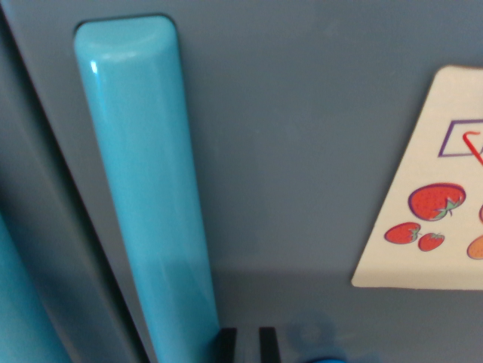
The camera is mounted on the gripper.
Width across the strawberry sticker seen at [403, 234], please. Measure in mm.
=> Best guess: 10 mm.
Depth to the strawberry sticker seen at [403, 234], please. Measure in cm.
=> Maybe 15.1 cm.
